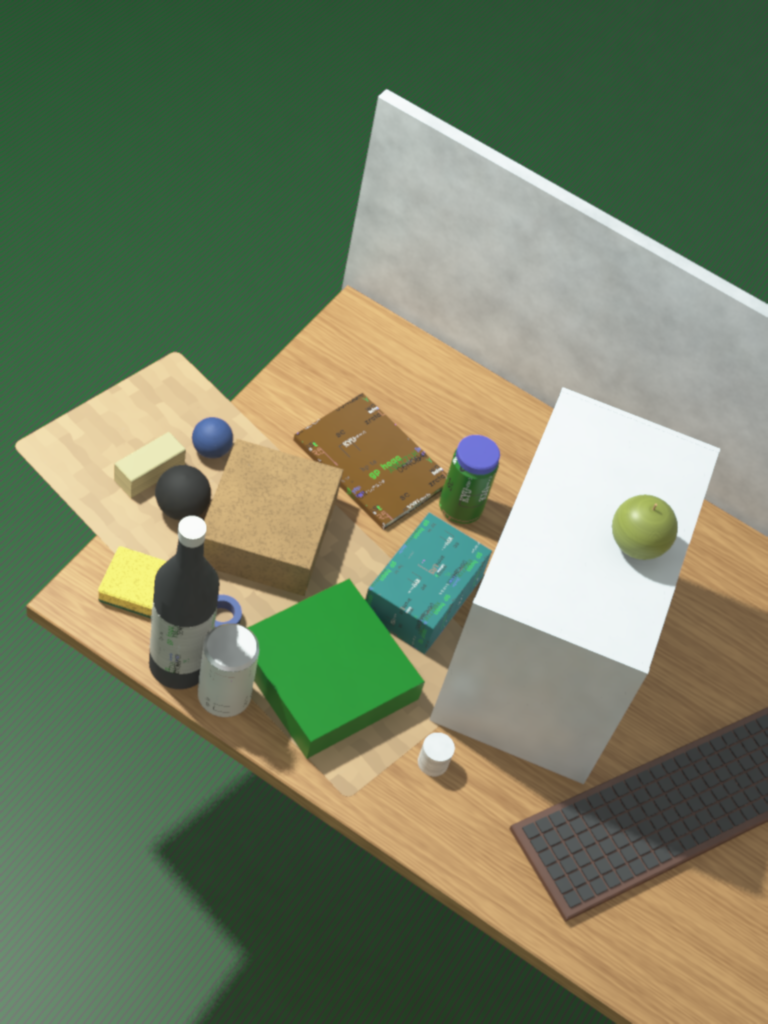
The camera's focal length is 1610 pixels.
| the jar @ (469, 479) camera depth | 6.9 feet |
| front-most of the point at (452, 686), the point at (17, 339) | the point at (452, 686) |
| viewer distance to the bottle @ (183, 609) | 6.0 feet |
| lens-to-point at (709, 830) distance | 6.5 feet |
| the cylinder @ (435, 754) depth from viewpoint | 6.4 feet |
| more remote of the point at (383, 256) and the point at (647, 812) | the point at (383, 256) |
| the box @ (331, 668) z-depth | 6.5 feet |
